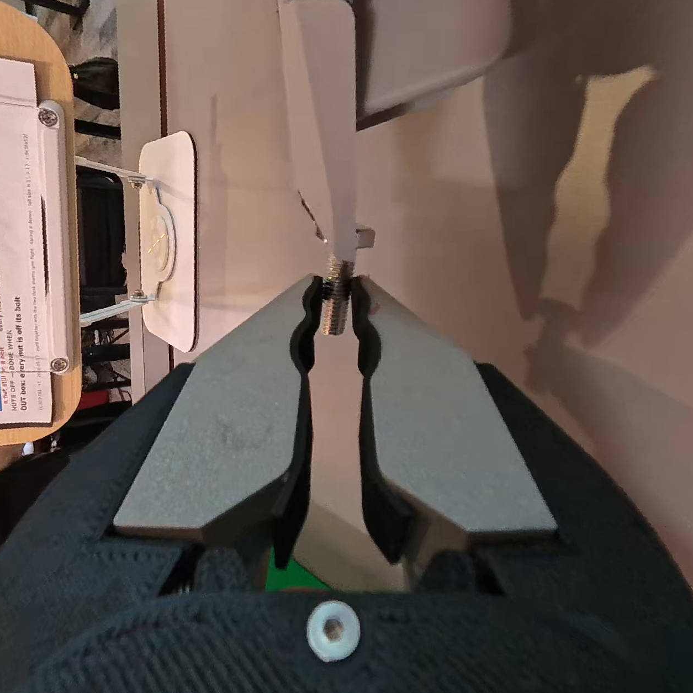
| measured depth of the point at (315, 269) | 30 centimeters |
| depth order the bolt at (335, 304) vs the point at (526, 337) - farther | the point at (526, 337) |
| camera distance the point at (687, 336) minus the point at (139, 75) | -36 centimeters |
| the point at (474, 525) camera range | 7 centimeters |
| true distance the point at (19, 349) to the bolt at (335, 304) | 34 centimeters |
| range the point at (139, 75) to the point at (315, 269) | 42 centimeters |
